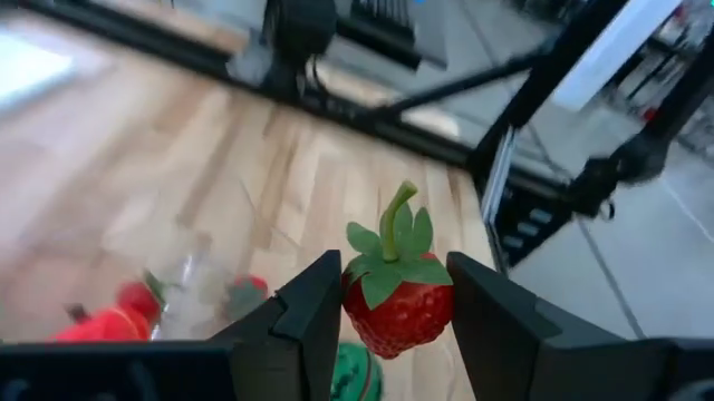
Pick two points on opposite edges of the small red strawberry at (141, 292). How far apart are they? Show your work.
Real size ~ 3.3 cm
Edges: (124, 284), (163, 304)
Size in the image = sqrt((163 - 124)**2 + (304 - 284)**2) = 44 px
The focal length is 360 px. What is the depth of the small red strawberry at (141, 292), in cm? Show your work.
Depth = focal length * real size / size in the image = 360 * 3.3 / 44 = 27.0 cm
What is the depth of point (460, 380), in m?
0.37
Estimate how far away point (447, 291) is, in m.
0.09
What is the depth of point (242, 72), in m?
0.55
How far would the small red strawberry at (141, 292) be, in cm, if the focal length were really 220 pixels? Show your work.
Depth = focal length * real size / size in the image = 220 * 3.3 / 44 = 16.5 cm
